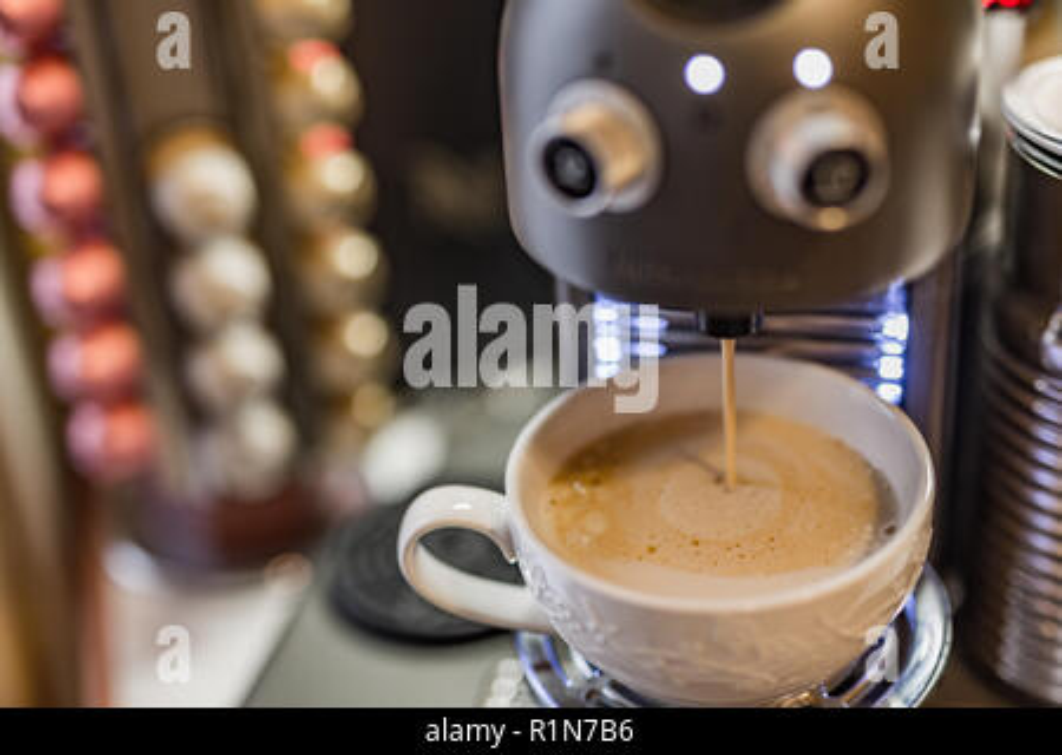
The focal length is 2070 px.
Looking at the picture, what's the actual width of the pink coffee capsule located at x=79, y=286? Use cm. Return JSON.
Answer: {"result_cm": 3.2}
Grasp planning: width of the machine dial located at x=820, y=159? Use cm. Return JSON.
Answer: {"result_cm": 3.0}
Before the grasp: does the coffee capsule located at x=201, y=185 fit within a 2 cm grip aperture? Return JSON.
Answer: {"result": false}
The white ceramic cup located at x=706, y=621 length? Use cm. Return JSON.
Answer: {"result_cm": 12.3}
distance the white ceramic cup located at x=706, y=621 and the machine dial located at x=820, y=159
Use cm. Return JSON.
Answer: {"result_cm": 10.8}
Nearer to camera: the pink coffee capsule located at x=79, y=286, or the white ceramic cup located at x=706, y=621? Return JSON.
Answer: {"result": "white ceramic cup"}
